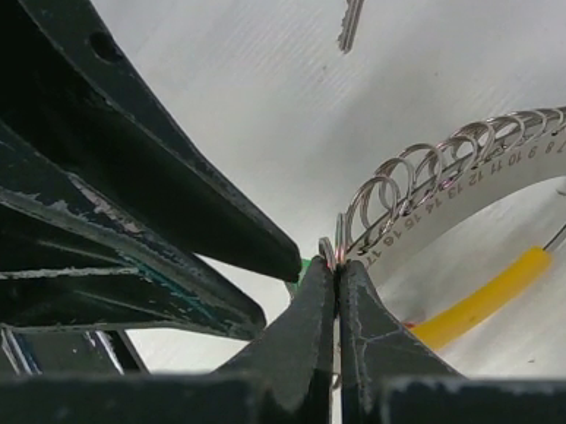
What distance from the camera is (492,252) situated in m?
0.234

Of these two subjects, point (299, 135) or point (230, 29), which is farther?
point (230, 29)

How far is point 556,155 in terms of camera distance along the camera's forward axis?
0.169m

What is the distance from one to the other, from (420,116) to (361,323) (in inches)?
6.93

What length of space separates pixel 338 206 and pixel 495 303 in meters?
0.091

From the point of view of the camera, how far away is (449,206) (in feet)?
0.527

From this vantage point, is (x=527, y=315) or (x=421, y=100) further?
(x=421, y=100)

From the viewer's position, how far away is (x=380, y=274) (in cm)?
16.2

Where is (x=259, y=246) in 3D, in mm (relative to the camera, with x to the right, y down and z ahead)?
(-6, 10, 163)

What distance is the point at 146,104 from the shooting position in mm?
158

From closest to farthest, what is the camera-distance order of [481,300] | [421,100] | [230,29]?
[481,300]
[421,100]
[230,29]

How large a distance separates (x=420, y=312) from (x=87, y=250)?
5.95 inches

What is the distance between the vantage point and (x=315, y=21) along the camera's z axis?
28.8 cm

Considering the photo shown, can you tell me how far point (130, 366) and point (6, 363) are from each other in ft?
0.347

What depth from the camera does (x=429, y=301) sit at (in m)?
0.248

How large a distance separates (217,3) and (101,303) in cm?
21.0

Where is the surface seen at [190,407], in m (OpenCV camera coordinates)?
(-0.005, 0.011, 0.034)

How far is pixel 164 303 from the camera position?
0.157m

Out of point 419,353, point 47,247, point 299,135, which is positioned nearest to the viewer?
point 419,353

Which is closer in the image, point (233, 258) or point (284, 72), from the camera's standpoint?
point (233, 258)

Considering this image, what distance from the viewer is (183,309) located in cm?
15.5

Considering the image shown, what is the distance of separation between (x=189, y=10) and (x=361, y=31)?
0.372 feet

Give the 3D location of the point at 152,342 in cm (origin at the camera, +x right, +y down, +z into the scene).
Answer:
(-7.3, 7.4, 33.5)
